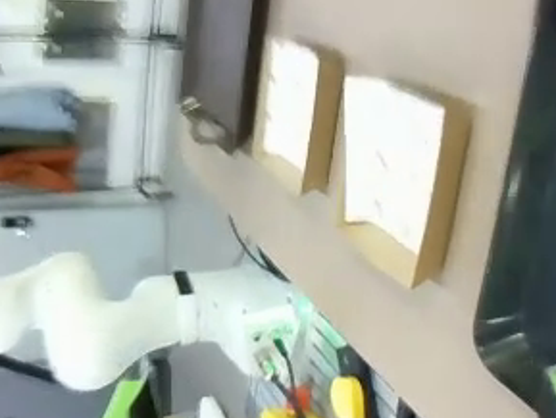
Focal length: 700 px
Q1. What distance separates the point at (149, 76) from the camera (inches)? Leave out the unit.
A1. 164.0

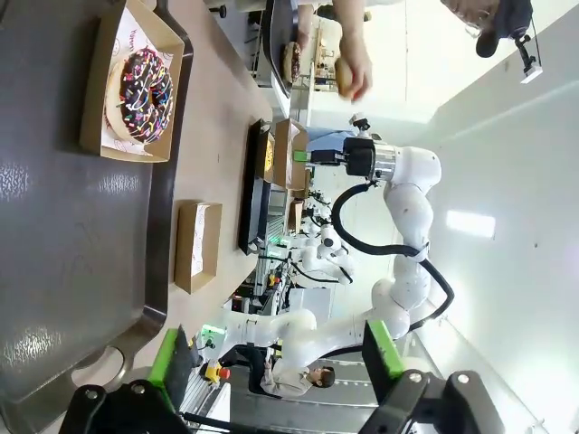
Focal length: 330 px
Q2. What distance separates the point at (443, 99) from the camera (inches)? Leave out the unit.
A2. 154.8

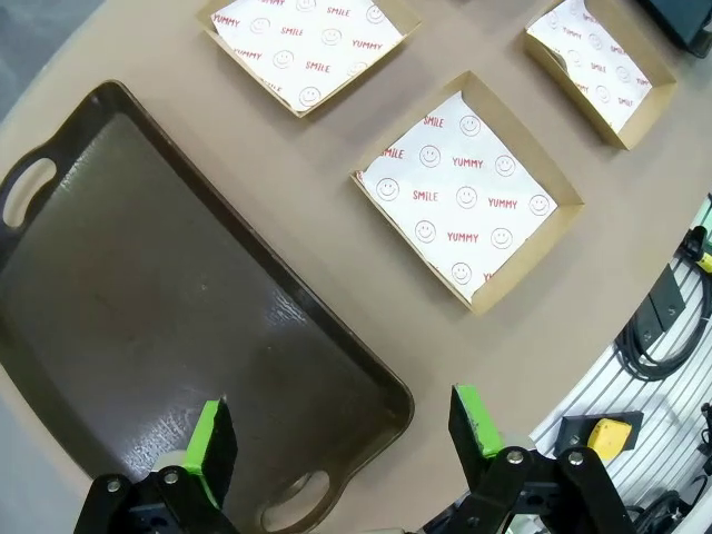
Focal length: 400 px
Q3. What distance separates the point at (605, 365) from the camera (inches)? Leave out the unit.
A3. 18.5

